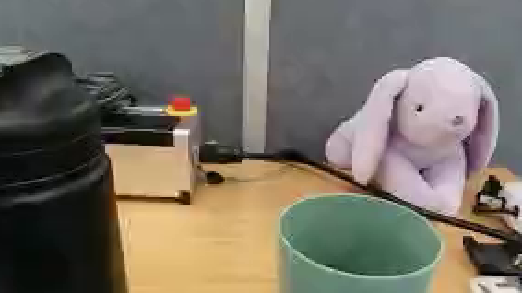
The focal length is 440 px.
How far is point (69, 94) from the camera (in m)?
0.17
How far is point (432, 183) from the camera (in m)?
0.63
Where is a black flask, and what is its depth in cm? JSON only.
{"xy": [10, 172], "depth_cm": 15.3}
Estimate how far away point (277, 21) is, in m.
0.72
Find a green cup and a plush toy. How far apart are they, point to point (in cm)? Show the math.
Green cup: pixel (358, 255), depth ≈ 28.2 cm
Plush toy: pixel (423, 129), depth ≈ 58.2 cm
Difference across the image ≈ 18.7 cm
Depth difference = 58.2 - 28.2 = 30.0 cm
Straight-line distance = √(difference across the image² + depth difference²) = √(18.7² + 30.0²) = 35.4 cm
